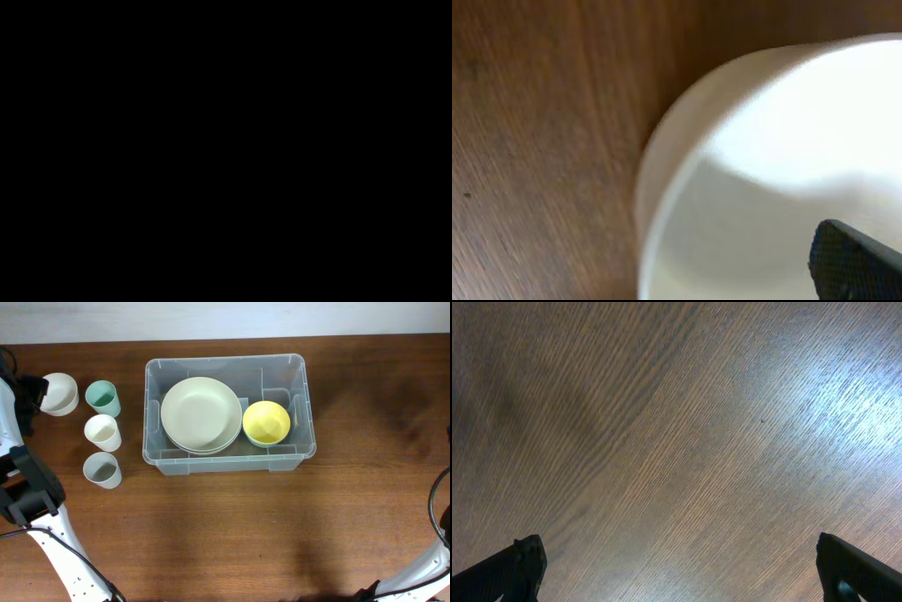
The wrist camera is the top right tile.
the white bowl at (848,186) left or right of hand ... right
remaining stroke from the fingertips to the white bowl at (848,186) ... 2 in
